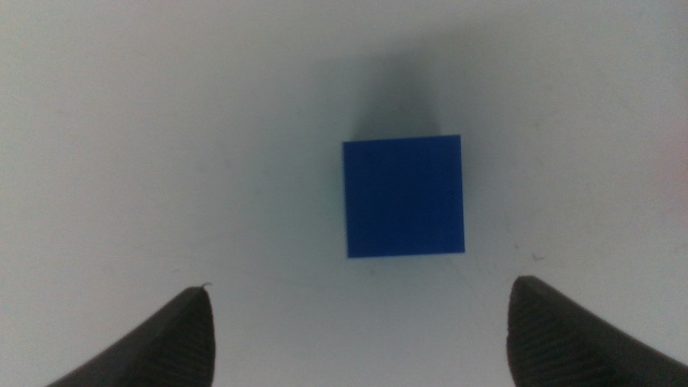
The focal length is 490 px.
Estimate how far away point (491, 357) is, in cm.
25.5
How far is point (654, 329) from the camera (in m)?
0.248
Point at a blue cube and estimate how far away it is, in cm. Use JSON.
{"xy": [402, 171], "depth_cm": 20.5}
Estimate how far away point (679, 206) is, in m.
0.245
